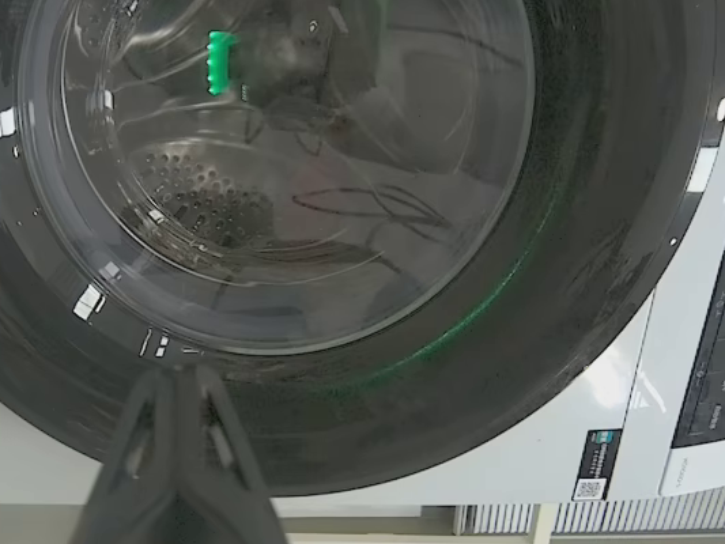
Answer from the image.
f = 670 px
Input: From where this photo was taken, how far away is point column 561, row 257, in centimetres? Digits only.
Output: 37.5
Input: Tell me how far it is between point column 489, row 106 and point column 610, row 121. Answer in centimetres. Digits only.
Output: 5.7
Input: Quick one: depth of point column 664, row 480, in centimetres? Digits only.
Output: 51.8
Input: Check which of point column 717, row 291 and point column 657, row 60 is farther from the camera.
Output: point column 717, row 291
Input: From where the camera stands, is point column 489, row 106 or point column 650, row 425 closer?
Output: point column 489, row 106
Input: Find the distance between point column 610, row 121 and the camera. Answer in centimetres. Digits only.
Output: 34.8
